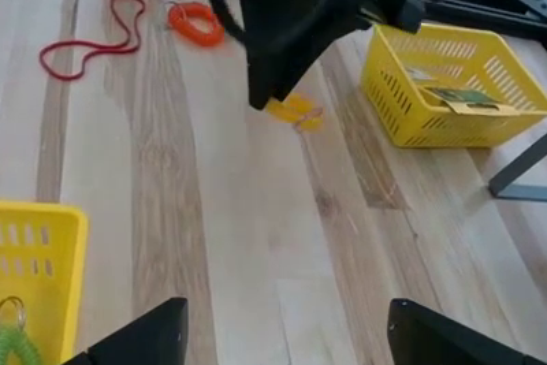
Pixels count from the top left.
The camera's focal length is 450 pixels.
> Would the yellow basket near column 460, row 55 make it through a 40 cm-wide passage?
yes
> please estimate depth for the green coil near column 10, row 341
20.6 cm
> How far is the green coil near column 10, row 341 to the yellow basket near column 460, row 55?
46.3 cm
